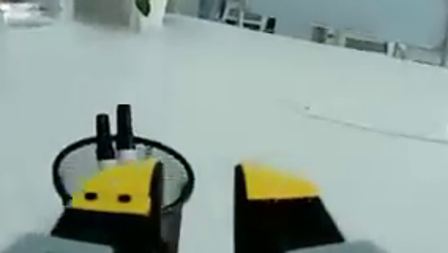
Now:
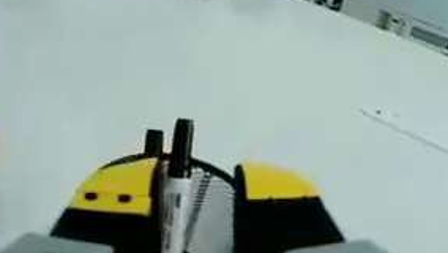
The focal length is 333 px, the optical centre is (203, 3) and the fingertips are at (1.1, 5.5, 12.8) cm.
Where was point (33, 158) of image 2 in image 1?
[1, 180]
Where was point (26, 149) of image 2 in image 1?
out of view
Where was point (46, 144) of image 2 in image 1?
[10, 166]
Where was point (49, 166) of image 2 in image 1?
[16, 187]
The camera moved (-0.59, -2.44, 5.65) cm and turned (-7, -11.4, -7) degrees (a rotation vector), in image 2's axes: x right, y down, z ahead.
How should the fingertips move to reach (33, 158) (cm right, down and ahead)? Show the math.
Match in image 1: (1, 180)
Lens distortion: too large to triangulate
Depth by eye ≈ 24.9 cm
Right of the camera ≈ -15.3 cm
Down from the camera ≈ 14.0 cm
Offset = (right, down, depth) − fingertips = (-15.3, 14.0, 24.9) − (1.1, 5.5, 12.8) = (-16.4, 8.5, 12.1) cm
Between the fingers? no
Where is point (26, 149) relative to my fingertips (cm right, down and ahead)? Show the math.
Match in image 1: out of view, so can't triangulate
Depth by eye ≈ 25.6 cm
Right of the camera ≈ -16.5 cm
Down from the camera ≈ 13.5 cm
Offset = (right, down, depth) − fingertips = (-16.5, 13.5, 25.6) − (1.1, 5.5, 12.8) = (-17.6, 8.0, 12.8) cm
Between the fingers? no
